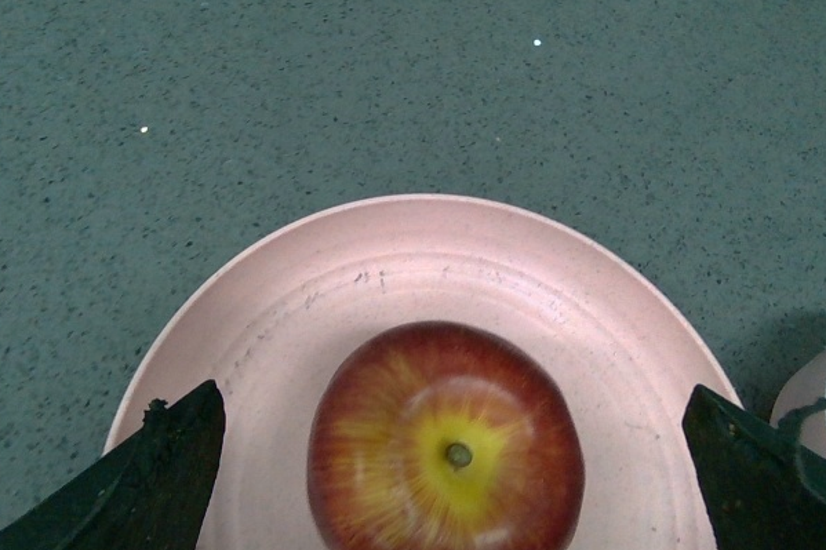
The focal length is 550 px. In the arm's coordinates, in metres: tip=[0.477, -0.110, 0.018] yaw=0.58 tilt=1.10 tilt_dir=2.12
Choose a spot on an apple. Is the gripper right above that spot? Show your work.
Apple: pixel (447, 467)
Spot straight below the gripper: (426, 461)
Error right in the picture: about 0.006 m
Error up in the picture: about 0.000 m
Picture right, in the arm's axes = (cos(yaw), sin(yaw)) = (cos(0.58), sin(0.58)) = (0.836, 0.548)
Picture up, in the arm's axes = (-sin(yaw), cos(yaw)) = (-0.548, 0.836)
Move = error right * picture right + error up * picture up = 0.006 * (0.836, 0.548) + 0.000 * (-0.548, 0.836) = (0.005, 0.003) m
Target = tip + move = (0.477, -0.110) + (0.005, 0.003) = (0.482, -0.107) m
Length of the move = sqrt(0.005^2 + 0.003^2) = 0.006 m
Lined up (within 0.02 m)? 0.006 < 0.02, so yes
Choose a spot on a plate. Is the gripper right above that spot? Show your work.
Plate: pixel (373, 281)
Spot straight below the gripper: (426, 461)
Error right in the picture: about -0.013 m
Error up in the picture: about 0.088 m
Picture right, in the arm's axes = (cos(yaw), sin(yaw)) = (cos(0.58), sin(0.58)) = (0.836, 0.548)
Picture up, in the arm's axes = (-sin(yaw), cos(yaw)) = (-0.548, 0.836)
Move = error right * picture right + error up * picture up = -0.013 * (0.836, 0.548) + 0.088 * (-0.548, 0.836) = (-0.059, 0.066) m
Target = tip + move = (0.477, -0.110) + (-0.059, 0.066) = (0.418, -0.044) m
Length of the move = sqrt((-0.059)^2 + 0.066^2) = 0.089 m
Lined up (within 0.02 m)? 0.089 >= 0.02, so no
